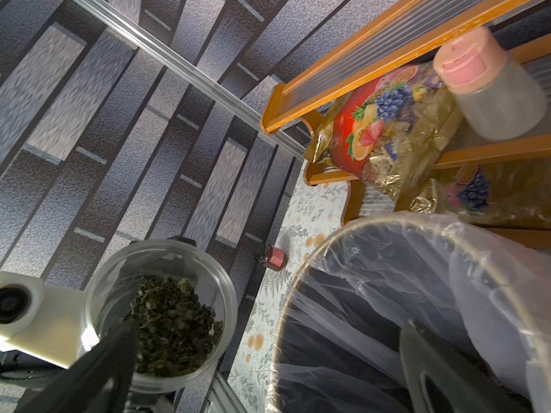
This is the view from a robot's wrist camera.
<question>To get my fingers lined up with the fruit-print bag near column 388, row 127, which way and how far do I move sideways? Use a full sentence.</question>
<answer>Centering the tool tip on the fruit-print bag near column 388, row 127 calls for a sideways translation of 17.0 cm right.</answer>
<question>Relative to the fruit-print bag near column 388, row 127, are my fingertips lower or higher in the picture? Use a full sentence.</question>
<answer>The fingertips are lower in the picture.</answer>
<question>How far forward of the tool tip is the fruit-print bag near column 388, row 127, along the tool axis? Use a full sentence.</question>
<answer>To be level with the fruit-print bag near column 388, row 127, the gripper must still advance 31.0 cm.</answer>
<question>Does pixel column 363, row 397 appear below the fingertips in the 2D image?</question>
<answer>Yes.</answer>
